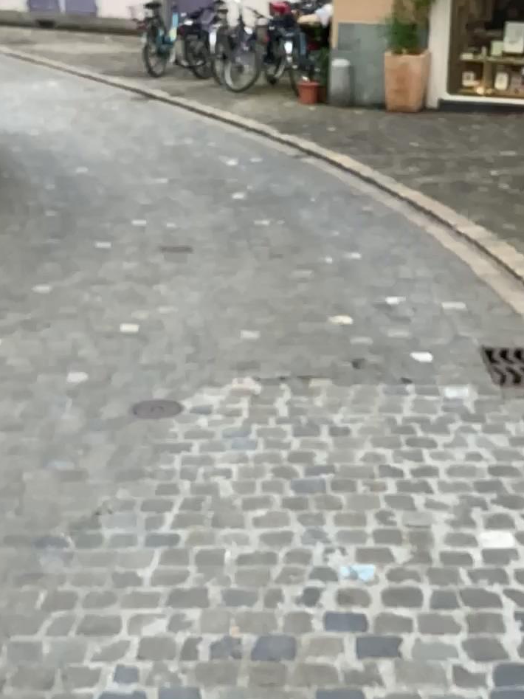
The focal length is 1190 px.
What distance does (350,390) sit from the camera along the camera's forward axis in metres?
4.20

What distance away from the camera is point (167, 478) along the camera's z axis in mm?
3496

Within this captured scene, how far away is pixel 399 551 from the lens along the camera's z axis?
3048 millimetres

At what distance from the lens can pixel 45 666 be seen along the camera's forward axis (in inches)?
101

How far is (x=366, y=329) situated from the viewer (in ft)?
16.2

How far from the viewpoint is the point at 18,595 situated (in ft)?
9.38

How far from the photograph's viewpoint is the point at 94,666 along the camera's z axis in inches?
101

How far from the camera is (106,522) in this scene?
127 inches

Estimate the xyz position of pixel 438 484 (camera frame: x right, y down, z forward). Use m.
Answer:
(0.50, 0.38, 3.43)

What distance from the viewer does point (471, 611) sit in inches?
109
